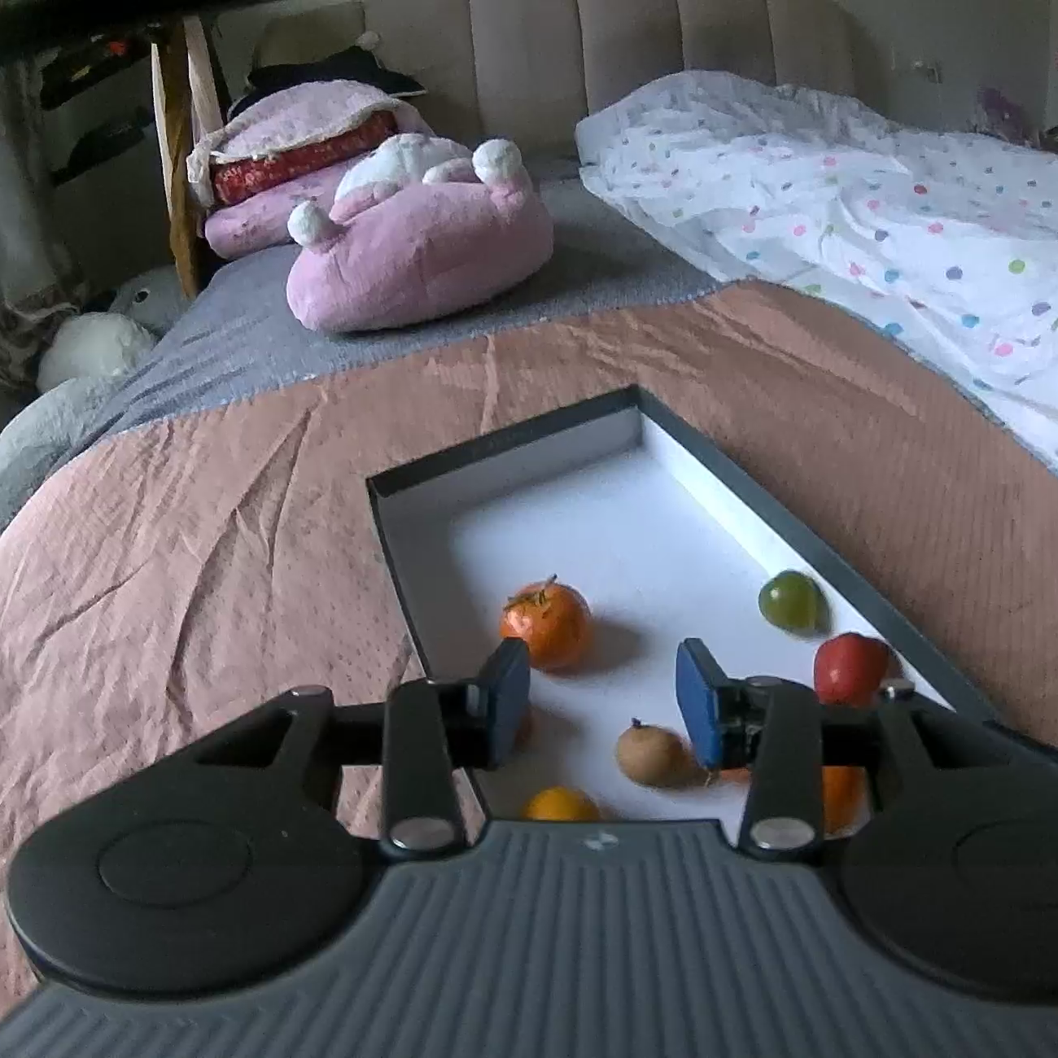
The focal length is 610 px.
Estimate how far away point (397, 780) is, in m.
0.069
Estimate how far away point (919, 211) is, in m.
0.555
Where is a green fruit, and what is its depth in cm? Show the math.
Position in the image: (788, 601)
Edge pixels: (786, 629), (795, 572)
Size in pixels = √((795 - 786)² + (629 - 572)²) = 58 px
Physical size ≈ 2.7 cm
Depth = focal length × physical size / size in pixels = 610 × 2.7 / 58 = 28.4 cm
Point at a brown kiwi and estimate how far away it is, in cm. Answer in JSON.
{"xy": [649, 755], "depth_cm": 21.4}
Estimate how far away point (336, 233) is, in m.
0.531
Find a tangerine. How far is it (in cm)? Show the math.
Position in the image: (545, 625)
Edge pixels: (517, 591), (582, 656)
Size in pixels = √((582 - 517)² + (656 - 591)²) = 92 px
Physical size ≈ 4.0 cm
Depth = focal length × physical size / size in pixels = 610 × 4.0 / 92 = 26.5 cm
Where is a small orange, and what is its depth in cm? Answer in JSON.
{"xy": [561, 806], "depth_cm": 19.2}
